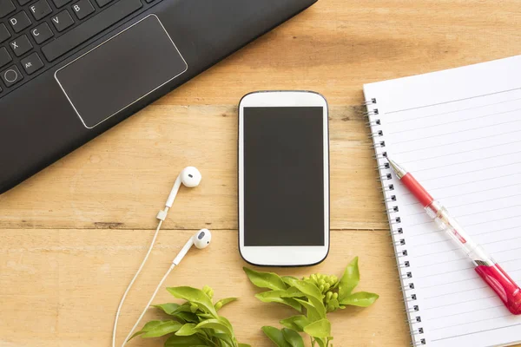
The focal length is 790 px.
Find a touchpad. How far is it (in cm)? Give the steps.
Location: (122, 70)
Endpoints: (71, 101), (172, 41)
Apparent size = sqrt((172 - 71)**2 + (101 - 41)**2) = 117 px
Physical size ~ 9.0 cm
Distance from the camera = focal length * physical size / apparent size = 790 * 9.0 / 117 = 60.8 cm
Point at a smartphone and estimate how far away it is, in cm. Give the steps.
Location: (283, 178)
Endpoints: (283, 91), (285, 265)
Apparent size = sqrt((285 - 283)**2 + (265 - 91)**2) = 174 px
Physical size ~ 13.7 cm
Distance from the camera = focal length * physical size / apparent size = 790 * 13.7 / 174 = 62.2 cm
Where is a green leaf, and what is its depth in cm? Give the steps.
Location: (158, 329)
Endpoints: (128, 339), (181, 324)
Apparent size = sqrt((181 - 128)**2 + (339 - 324)**2) = 55 px
Physical size ~ 4.0 cm
Distance from the camera = focal length * physical size / apparent size = 790 * 4.0 / 55 = 57.5 cm
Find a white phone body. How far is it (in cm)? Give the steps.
Location: (283, 249)
Endpoints: (285, 91), (286, 265)
Apparent size = sqrt((286 - 285)**2 + (265 - 91)**2) = 174 px
Physical size ~ 13.5 cm
Distance from the camera = focal length * physical size / apparent size = 790 * 13.5 / 174 = 61.3 cm
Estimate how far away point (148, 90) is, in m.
0.604
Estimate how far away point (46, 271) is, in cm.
61.2
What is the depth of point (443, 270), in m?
0.615
